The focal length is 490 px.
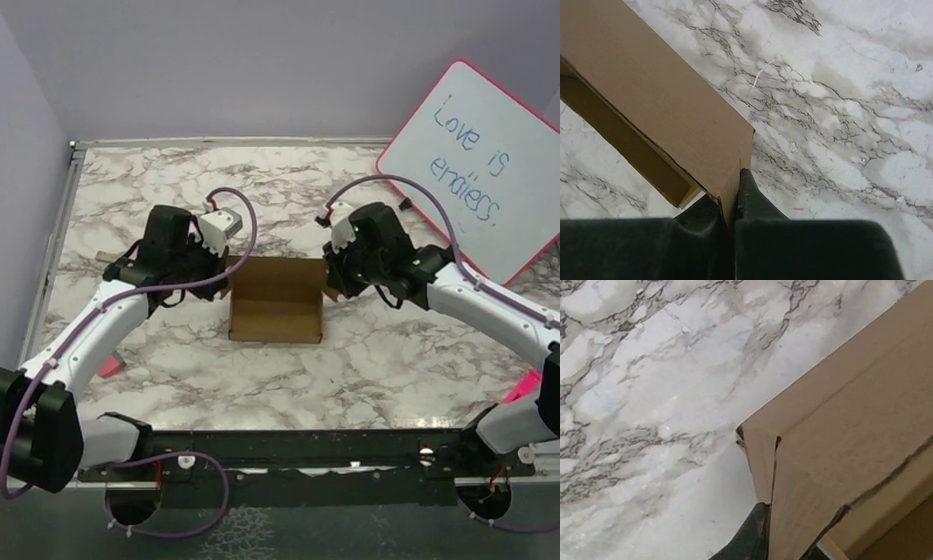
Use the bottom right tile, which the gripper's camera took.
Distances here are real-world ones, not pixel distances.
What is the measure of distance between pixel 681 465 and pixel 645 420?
0.030 metres

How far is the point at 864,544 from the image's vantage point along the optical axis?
250mm

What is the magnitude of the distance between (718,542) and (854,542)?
0.072m

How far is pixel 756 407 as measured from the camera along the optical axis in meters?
0.264

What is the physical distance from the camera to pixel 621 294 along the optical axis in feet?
0.863

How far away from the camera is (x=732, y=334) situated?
10.38 inches

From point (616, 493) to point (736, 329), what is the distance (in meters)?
0.106

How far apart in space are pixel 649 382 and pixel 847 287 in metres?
0.117

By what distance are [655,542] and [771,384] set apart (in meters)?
0.103

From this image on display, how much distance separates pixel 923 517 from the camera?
244 mm

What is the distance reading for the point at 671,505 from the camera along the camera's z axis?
0.262 meters

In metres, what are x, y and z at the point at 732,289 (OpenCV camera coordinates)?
(-0.006, -0.068, 0.264)

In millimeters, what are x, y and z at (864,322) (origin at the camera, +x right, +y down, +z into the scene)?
(64, -53, 264)

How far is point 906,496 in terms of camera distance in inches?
9.92

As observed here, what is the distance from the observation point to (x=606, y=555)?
10.30 inches

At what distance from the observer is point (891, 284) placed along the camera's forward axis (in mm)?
265

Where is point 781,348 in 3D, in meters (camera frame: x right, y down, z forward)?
(0.019, -0.038, 0.264)

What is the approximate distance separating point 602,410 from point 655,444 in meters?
0.032
